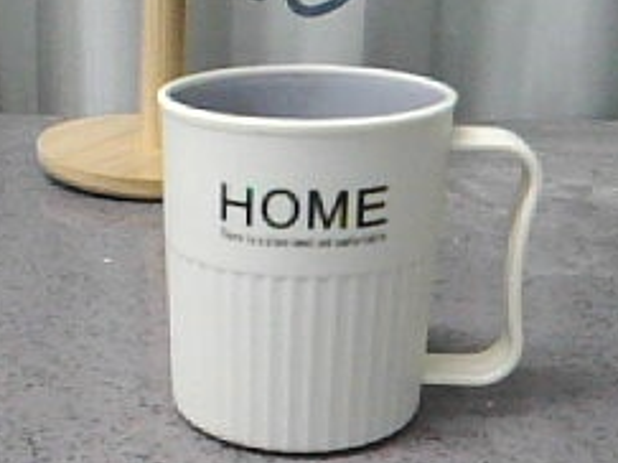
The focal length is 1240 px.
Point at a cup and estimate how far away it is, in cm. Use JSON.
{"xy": [311, 255], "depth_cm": 31.9}
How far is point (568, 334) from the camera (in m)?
0.43
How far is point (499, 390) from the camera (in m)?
0.39
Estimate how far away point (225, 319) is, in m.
0.33
